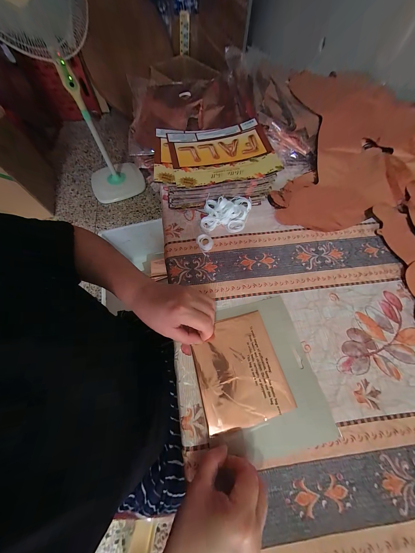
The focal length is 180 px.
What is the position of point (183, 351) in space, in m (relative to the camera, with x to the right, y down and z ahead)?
(-0.036, 0.115, 0.278)

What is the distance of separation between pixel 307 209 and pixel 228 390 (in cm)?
36.8

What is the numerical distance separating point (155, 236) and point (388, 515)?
104.5 cm

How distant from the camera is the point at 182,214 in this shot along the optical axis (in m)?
0.378

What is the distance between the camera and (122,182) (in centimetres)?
130.6

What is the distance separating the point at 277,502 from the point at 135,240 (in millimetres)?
1009

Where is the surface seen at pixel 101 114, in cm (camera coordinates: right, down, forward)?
(-93.7, -142.5, 160.9)

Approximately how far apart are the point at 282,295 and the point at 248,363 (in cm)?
12.6

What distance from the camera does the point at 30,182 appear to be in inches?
53.69

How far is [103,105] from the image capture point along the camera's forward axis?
1523 millimetres

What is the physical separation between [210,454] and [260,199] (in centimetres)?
42.2

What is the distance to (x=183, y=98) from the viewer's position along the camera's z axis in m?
0.444

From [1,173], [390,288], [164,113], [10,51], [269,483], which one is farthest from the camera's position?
[10,51]

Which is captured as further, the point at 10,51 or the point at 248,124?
the point at 10,51

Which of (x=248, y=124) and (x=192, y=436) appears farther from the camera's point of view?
(x=248, y=124)

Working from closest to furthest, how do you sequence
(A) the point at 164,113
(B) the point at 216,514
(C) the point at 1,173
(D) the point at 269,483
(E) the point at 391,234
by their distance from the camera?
1. (B) the point at 216,514
2. (D) the point at 269,483
3. (E) the point at 391,234
4. (A) the point at 164,113
5. (C) the point at 1,173

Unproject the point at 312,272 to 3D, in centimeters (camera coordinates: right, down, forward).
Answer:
(19.1, -0.7, 33.1)

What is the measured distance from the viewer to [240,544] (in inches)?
5.90

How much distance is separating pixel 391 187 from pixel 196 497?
2.061 feet

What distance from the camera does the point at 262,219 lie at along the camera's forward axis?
0.376 meters

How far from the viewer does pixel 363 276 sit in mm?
327

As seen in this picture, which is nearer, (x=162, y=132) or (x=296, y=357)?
(x=296, y=357)

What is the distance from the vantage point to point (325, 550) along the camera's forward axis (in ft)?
0.645
